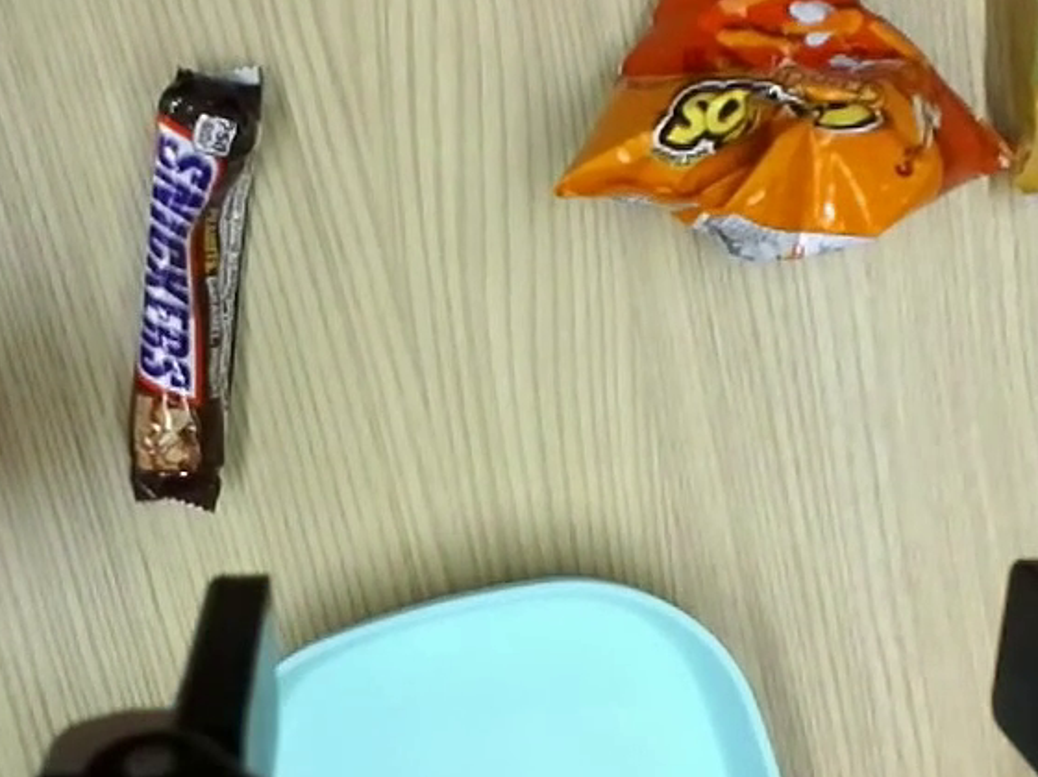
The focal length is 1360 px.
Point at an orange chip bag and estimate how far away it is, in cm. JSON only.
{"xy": [787, 126], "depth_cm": 36.7}
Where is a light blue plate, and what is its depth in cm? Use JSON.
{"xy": [524, 718], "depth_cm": 47.0}
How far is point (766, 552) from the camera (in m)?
0.45
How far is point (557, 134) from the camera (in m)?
0.42
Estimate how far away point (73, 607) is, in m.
0.47
